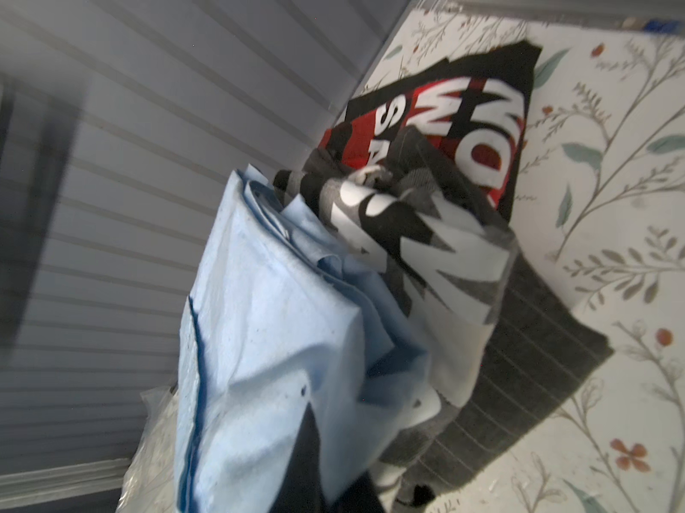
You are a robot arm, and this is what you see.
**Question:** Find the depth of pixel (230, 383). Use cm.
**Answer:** 16.0 centimeters.

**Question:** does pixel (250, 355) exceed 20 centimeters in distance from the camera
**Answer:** Nope.

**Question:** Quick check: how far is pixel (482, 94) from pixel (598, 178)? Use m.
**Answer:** 0.088 meters.

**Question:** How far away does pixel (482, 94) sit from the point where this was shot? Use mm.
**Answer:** 192 millimeters.

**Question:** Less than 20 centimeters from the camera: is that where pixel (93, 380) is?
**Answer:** Nope.

